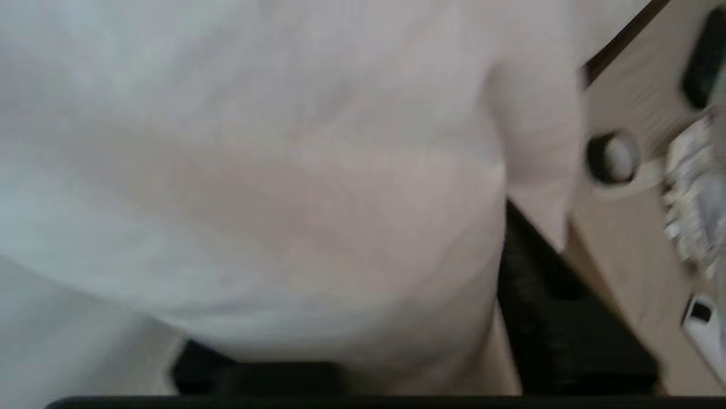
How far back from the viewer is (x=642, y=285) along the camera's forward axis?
0.377 meters

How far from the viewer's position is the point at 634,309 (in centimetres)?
36.9

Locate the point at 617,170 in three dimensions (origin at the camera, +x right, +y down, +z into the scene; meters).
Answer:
(0.252, -0.035, 0.363)

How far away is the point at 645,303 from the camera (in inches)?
14.86

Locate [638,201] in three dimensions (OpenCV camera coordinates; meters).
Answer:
(0.286, -0.005, 0.381)

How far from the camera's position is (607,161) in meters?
0.354

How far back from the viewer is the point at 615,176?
362 mm

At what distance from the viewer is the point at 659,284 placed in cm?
39.1

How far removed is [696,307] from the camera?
1.360ft

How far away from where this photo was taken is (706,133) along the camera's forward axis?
1.389ft

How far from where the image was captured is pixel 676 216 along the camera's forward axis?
404 mm
